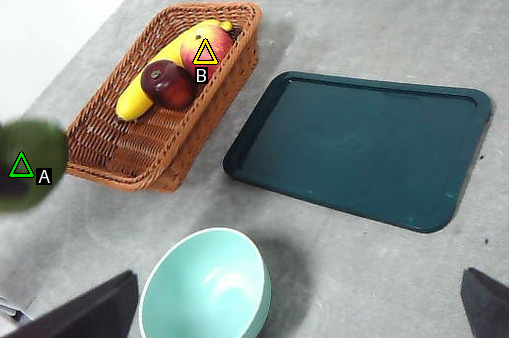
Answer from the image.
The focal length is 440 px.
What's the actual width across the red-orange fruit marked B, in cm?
6.8 cm.

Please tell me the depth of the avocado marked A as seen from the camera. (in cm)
28.4 cm.

